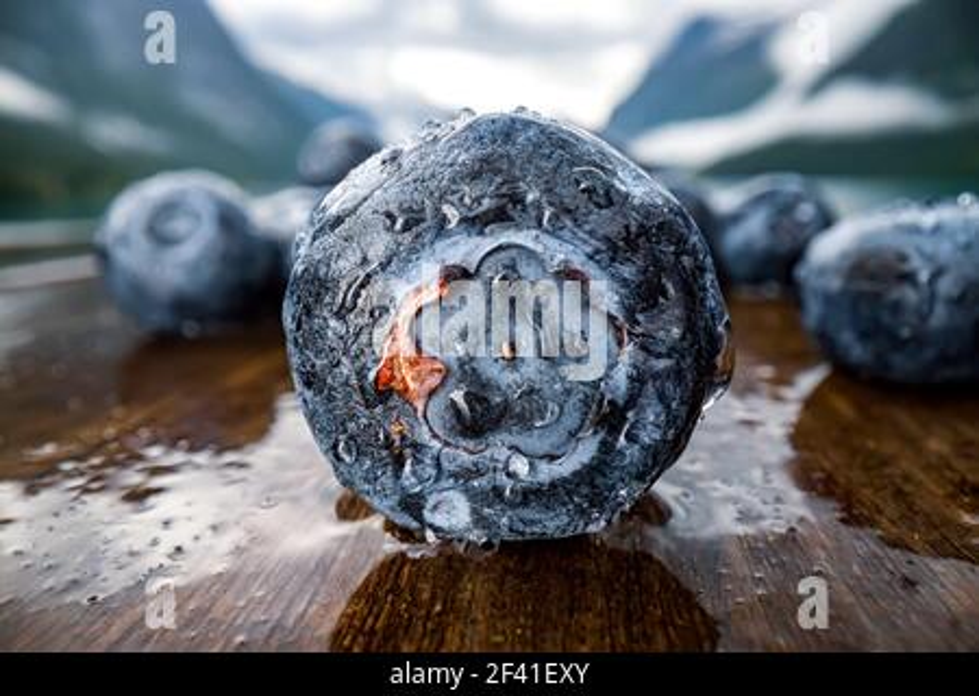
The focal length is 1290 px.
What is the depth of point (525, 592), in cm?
5.0
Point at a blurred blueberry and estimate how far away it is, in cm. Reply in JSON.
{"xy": [186, 253], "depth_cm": 10.3}
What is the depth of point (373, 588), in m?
0.050
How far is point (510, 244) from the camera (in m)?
0.048
